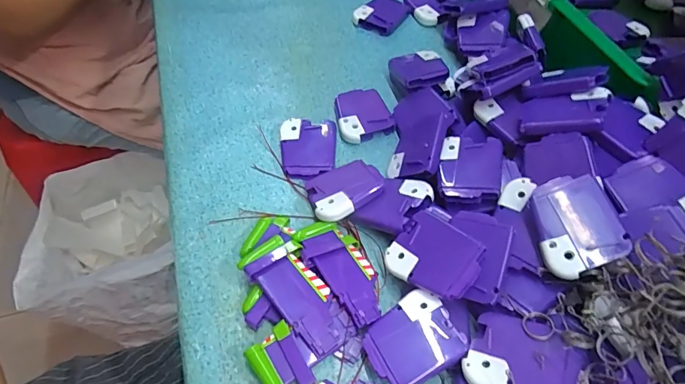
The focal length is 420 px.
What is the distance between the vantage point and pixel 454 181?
32.7 cm

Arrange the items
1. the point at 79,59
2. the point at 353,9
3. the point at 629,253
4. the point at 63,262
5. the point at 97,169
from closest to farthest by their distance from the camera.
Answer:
the point at 629,253, the point at 353,9, the point at 79,59, the point at 63,262, the point at 97,169

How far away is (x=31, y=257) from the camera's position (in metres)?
0.694

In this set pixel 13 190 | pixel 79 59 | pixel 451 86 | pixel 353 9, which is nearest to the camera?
pixel 451 86

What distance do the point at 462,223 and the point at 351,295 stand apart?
0.315 feet

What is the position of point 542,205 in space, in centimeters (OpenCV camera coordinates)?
(13.5, 0.9, 28.4)

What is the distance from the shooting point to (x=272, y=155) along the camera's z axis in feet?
1.292

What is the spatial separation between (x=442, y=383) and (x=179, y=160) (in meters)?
0.287

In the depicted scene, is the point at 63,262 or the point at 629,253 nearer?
the point at 629,253

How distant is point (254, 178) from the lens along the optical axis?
376mm

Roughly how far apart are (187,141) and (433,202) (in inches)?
9.19

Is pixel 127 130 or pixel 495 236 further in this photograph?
pixel 127 130

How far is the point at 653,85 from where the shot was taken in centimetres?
32.5

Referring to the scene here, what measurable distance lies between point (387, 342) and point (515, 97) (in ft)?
0.753

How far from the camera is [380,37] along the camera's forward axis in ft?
1.580

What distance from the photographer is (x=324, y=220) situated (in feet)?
1.091

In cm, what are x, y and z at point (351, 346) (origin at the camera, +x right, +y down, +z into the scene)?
(0.6, 10.7, 29.2)

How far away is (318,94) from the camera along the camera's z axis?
1.417 feet

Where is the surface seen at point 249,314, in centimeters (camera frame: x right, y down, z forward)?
(-6.6, 8.7, 29.8)

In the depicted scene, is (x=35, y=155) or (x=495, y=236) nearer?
(x=495, y=236)

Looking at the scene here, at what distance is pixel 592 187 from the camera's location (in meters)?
0.280

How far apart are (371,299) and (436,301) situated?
0.045m

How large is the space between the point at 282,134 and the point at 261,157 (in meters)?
0.029
